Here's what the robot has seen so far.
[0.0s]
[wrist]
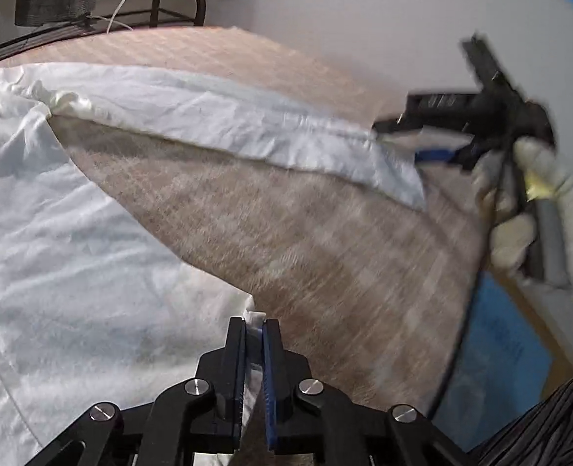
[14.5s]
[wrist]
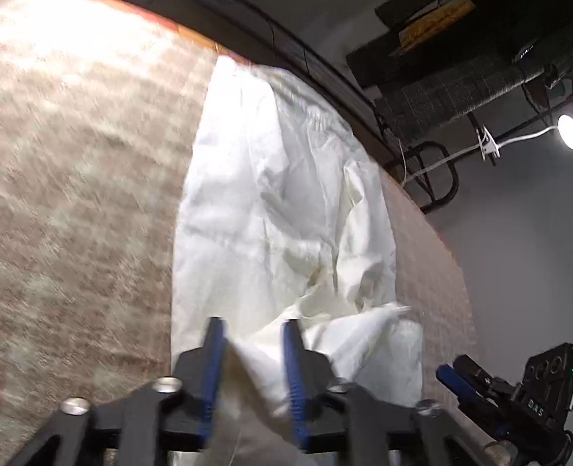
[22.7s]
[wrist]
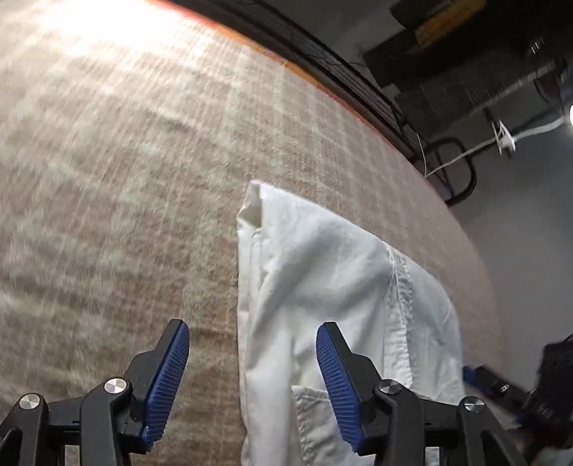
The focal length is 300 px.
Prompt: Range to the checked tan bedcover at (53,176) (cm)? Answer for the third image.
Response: 11.7cm

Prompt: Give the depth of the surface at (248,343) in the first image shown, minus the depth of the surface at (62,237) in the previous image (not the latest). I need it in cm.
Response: -2.0cm

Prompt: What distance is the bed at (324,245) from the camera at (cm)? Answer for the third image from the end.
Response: 18.3cm

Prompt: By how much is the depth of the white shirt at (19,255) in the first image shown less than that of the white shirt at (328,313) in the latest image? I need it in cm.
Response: 6.8cm

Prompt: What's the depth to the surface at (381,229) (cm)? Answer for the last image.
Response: 32.9cm

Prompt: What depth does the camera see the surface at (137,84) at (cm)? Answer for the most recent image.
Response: 17.9cm

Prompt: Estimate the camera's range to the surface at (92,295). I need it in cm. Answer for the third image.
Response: 11.1cm

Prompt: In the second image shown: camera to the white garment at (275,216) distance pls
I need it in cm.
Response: 23.1cm

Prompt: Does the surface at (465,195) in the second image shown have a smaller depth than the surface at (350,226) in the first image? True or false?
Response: false

